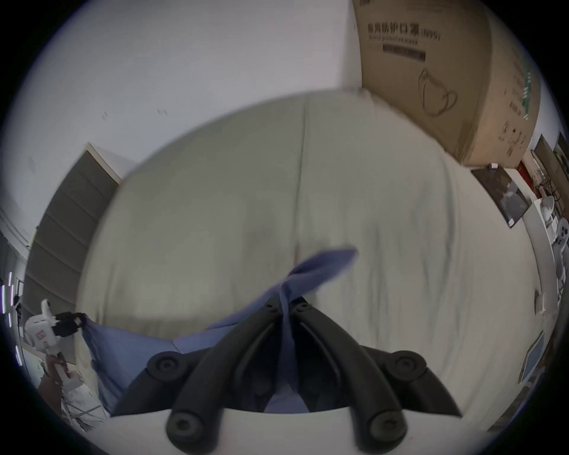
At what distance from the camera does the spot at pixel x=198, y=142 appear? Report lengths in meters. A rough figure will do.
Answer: 0.52 m.
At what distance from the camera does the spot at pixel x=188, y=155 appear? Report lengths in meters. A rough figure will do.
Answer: 0.47 m.
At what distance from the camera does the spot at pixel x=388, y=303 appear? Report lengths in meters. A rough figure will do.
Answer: 0.16 m.
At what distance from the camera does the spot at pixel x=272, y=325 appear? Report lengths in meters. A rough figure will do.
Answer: 0.08 m.
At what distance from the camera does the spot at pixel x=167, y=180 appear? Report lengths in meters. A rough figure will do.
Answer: 0.42 m.
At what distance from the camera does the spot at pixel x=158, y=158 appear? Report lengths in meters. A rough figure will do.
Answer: 0.60 m.
